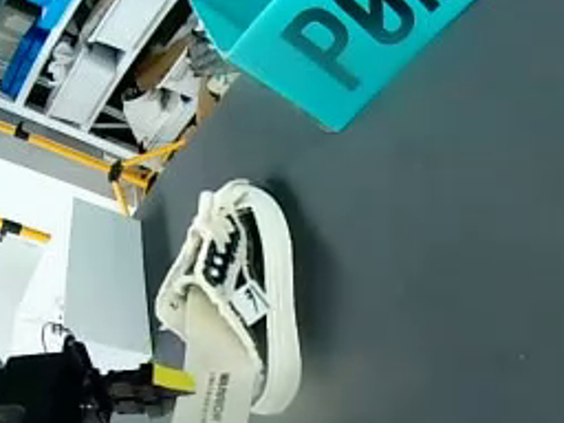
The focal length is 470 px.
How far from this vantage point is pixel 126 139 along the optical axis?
2792 mm

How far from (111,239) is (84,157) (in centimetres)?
166.7

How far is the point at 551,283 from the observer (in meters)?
0.271

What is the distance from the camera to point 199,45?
1.975 metres

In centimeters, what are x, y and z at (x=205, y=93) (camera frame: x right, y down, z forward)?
(-39.8, -62.5, 236.1)

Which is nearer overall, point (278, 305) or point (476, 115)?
point (476, 115)

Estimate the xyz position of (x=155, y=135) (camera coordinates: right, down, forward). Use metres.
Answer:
(-0.759, -0.476, 2.710)

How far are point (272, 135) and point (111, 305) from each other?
335 millimetres

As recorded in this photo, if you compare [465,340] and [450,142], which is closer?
[465,340]

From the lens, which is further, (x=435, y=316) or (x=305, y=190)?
(x=305, y=190)

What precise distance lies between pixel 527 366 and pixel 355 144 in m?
0.283

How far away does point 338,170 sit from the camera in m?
0.475

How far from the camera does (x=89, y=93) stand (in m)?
2.272

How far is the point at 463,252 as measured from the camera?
1.090 ft

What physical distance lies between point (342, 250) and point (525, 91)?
0.220 metres

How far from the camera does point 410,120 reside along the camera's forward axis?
1.399ft

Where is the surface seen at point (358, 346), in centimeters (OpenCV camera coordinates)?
(6.3, 11.2, 37.1)

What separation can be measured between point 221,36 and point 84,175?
7.202 ft

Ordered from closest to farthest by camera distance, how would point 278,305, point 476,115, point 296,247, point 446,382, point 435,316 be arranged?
point 446,382, point 435,316, point 476,115, point 278,305, point 296,247

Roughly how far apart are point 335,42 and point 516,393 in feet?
1.125

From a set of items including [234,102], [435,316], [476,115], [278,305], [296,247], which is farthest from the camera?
[234,102]

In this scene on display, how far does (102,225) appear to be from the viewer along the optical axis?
29.62 inches

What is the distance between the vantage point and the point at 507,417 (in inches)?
10.09
